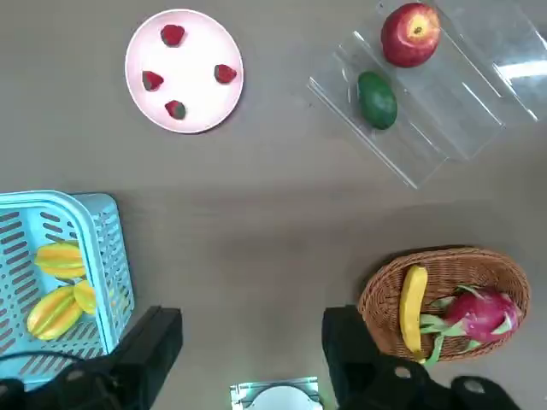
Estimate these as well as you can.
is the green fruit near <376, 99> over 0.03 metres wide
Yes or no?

Yes

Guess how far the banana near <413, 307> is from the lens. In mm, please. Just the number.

653

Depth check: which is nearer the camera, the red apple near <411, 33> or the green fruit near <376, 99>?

red apple

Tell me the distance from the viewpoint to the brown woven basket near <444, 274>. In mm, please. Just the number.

678

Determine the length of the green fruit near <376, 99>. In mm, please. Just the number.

90

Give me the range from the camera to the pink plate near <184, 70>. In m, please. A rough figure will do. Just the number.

0.57

